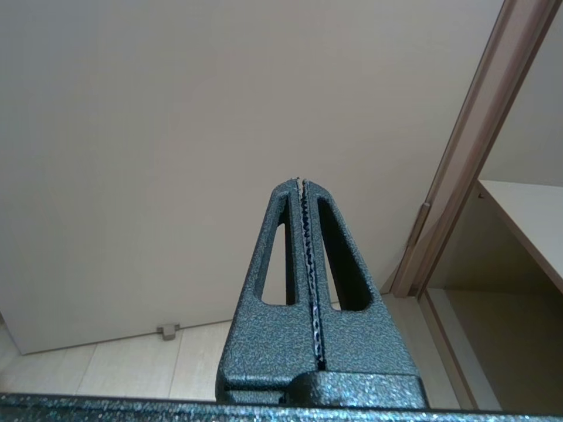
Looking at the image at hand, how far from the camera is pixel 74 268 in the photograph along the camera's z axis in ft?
2.23

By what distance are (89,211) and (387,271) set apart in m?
0.69

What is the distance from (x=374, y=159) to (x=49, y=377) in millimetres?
796

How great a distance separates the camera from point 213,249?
29.47 inches

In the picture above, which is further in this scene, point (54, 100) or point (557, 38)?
point (557, 38)

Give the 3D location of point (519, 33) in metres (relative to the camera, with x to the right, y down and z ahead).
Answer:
(0.377, -0.283, 0.618)

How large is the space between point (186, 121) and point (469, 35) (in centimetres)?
47.9

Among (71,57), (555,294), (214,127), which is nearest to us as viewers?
(71,57)

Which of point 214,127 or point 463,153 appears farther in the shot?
point 463,153

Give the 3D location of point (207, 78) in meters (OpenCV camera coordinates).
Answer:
(-0.112, -0.196, 0.553)

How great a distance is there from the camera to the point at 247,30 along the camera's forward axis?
533 mm

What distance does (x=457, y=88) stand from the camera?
68.3 cm

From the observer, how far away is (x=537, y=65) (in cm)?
63.1

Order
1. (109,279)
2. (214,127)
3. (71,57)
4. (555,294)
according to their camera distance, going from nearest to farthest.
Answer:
(71,57) → (214,127) → (109,279) → (555,294)

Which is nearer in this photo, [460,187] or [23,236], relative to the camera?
[23,236]

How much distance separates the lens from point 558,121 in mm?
686

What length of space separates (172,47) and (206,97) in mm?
84

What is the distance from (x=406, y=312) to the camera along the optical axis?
0.97 metres

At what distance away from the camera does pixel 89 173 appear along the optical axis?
1.896 feet

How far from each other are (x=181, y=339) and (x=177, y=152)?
1.514 ft

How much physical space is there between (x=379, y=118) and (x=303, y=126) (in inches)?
5.50

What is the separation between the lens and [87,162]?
1.859 ft

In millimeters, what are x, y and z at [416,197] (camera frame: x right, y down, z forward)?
(283, -29, 821)
